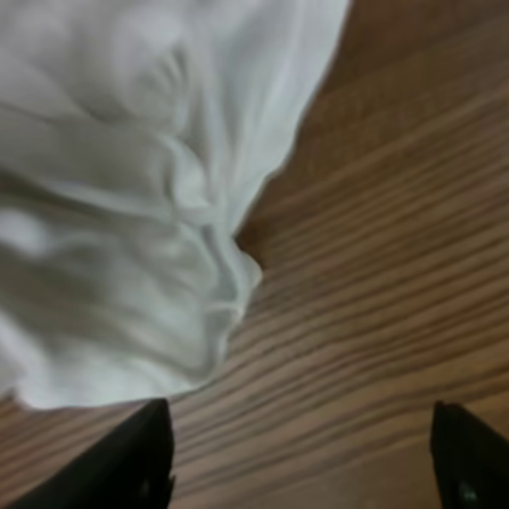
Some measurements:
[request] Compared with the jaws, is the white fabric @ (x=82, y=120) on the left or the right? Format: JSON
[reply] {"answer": "left"}
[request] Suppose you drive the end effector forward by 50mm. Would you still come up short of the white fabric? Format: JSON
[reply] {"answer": true}
